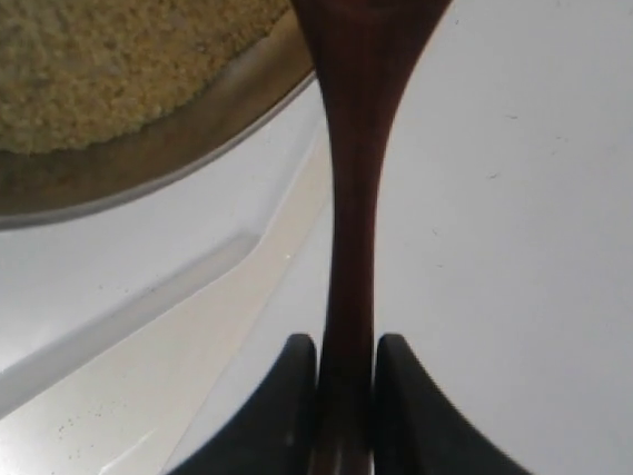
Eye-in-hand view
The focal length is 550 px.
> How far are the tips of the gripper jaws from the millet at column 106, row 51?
around 3.2in
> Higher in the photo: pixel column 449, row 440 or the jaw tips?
the jaw tips
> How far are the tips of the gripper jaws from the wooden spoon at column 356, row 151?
around 1.9in
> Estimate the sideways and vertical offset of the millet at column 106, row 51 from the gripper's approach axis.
1.7in left; 2.6in up
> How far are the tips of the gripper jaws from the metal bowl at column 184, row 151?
around 2.4in
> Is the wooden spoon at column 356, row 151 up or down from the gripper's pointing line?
up
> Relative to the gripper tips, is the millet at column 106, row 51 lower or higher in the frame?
higher
